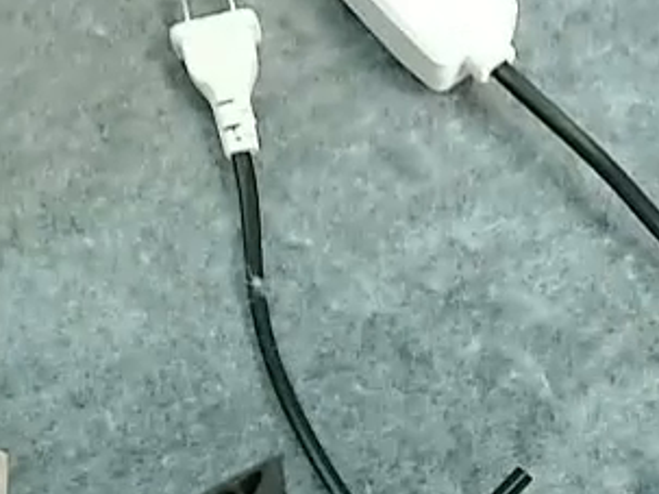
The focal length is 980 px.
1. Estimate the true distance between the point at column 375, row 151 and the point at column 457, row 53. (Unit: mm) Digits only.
33
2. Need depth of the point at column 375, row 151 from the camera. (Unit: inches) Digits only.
10.4
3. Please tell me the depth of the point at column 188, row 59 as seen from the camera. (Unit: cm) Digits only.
26.5
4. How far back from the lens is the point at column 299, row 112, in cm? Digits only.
27.0
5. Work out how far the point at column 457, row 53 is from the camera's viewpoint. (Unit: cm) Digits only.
25.1
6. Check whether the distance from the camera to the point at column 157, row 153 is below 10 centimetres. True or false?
False
